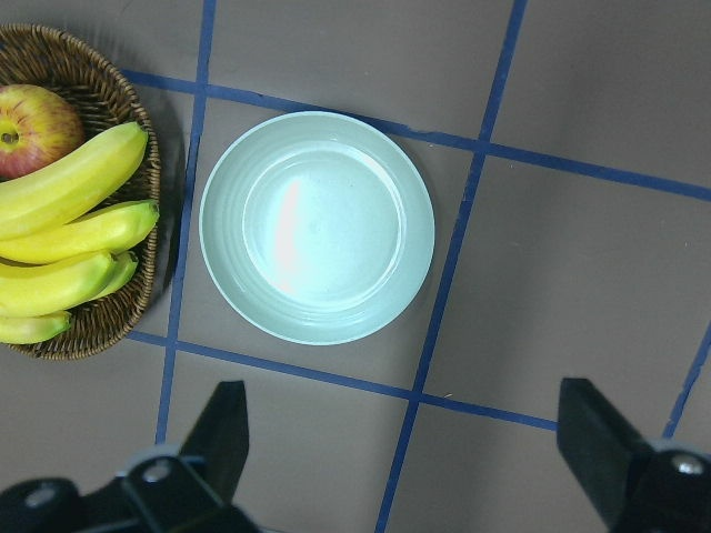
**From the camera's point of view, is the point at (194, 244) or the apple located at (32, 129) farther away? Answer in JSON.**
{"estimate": "point at (194, 244)"}

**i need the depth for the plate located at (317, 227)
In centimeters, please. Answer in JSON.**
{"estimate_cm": 44.8}

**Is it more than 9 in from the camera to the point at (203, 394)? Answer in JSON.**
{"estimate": true}

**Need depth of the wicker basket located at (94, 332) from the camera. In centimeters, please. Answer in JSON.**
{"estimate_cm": 46.5}

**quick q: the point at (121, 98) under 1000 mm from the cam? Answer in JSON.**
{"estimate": true}

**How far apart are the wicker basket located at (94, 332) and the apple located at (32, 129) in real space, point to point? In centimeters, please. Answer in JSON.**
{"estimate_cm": 18.2}

